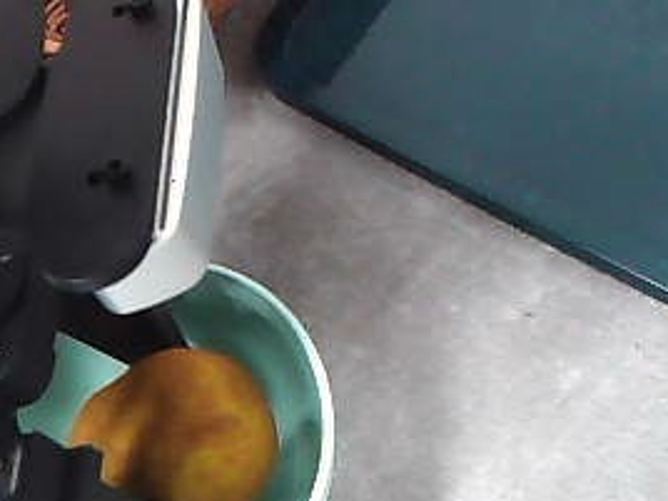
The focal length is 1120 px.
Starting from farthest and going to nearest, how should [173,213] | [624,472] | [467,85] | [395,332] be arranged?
[467,85]
[395,332]
[624,472]
[173,213]

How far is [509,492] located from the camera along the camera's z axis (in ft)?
1.141

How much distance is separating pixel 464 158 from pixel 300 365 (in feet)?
0.362

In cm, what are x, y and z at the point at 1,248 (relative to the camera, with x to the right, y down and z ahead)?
(-6.8, -0.1, 22.6)

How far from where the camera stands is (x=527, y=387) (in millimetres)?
363

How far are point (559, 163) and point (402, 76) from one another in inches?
2.68

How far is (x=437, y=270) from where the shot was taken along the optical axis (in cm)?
38.8

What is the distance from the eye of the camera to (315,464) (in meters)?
0.319

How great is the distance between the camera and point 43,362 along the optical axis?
251 millimetres

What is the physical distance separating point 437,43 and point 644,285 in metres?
0.121

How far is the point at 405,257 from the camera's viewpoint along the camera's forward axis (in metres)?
0.392

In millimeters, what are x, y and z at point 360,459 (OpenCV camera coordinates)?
(9, 68, 362)

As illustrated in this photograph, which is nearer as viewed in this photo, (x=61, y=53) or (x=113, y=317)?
(x=61, y=53)

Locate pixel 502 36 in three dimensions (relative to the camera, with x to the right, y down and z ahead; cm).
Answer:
(6.0, -7.6, 42.1)

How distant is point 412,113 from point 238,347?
4.65 inches

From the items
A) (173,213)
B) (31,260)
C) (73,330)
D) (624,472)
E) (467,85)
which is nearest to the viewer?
(173,213)

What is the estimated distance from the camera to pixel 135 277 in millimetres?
211

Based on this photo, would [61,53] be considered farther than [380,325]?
No

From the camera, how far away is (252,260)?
404 millimetres

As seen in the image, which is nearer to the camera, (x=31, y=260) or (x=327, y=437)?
(x=31, y=260)

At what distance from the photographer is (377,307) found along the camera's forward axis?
0.386 meters

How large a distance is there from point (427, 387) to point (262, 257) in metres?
0.078
